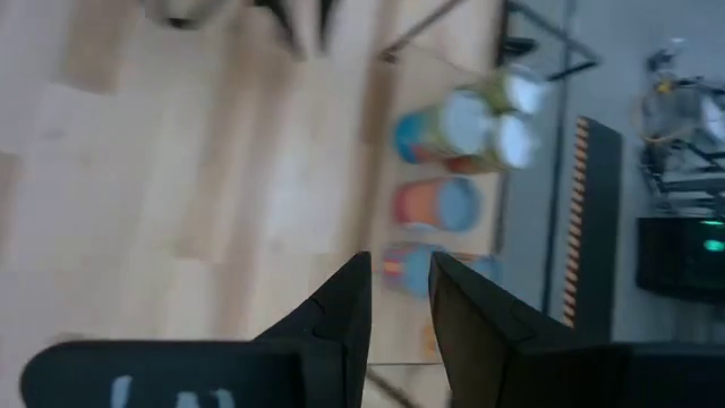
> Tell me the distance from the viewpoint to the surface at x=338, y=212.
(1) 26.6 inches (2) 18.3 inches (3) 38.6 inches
2
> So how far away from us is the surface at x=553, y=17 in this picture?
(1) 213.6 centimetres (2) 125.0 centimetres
1
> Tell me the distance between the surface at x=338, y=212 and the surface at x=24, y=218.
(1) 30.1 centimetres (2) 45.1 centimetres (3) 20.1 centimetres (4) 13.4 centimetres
1
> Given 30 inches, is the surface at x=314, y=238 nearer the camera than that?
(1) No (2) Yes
2
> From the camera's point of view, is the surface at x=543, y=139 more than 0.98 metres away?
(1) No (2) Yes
2
